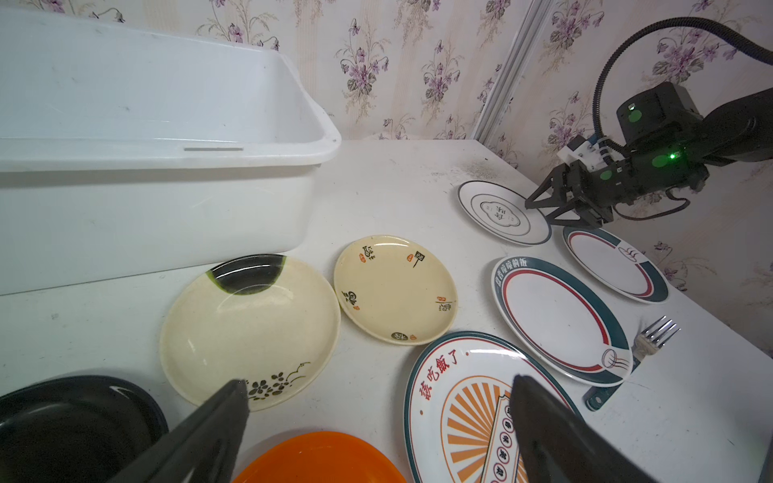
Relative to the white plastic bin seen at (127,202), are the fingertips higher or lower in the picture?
lower
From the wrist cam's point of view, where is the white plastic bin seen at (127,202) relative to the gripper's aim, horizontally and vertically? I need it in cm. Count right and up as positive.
[-19.4, +1.7]
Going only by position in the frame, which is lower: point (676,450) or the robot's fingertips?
point (676,450)
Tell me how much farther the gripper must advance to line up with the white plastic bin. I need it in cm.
14.0
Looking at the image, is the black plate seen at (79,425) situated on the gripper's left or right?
left
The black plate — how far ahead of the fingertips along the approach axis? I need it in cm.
5.1
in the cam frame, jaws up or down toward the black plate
down
